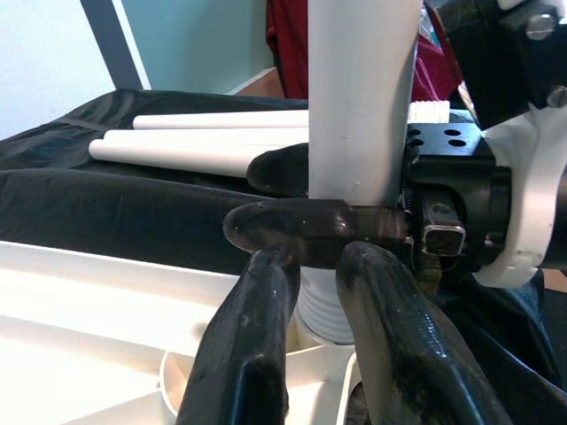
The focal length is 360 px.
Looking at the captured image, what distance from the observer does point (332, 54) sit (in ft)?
0.364

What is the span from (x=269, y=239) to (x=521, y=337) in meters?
0.152

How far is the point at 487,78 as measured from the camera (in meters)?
0.101

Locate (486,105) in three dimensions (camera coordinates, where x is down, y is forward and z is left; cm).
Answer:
(-3.1, 10.5, -6.0)

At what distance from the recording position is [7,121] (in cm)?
57.0

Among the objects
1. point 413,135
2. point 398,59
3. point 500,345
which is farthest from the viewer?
point 500,345

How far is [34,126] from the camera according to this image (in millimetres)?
609

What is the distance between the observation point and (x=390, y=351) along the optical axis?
6.2 cm

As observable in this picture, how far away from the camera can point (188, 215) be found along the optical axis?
0.948ft

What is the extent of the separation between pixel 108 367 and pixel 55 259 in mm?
100

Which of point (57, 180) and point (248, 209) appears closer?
point (248, 209)

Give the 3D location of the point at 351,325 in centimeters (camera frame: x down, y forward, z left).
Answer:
(2.9, 9.0, -1.6)

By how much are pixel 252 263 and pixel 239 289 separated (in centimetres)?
1.2

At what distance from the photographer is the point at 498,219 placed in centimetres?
12.0

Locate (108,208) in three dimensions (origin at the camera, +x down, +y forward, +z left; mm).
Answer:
(-2, 313, 157)

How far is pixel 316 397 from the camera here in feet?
0.541

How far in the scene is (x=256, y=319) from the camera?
6.6cm

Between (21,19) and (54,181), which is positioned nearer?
(54,181)

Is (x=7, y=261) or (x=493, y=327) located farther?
(x=7, y=261)

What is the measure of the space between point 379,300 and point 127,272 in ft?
0.668

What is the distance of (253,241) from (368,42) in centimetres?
7.9

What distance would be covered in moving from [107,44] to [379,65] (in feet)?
2.524

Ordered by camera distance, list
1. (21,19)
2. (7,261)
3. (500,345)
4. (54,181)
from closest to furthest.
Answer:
1. (500,345)
2. (7,261)
3. (54,181)
4. (21,19)
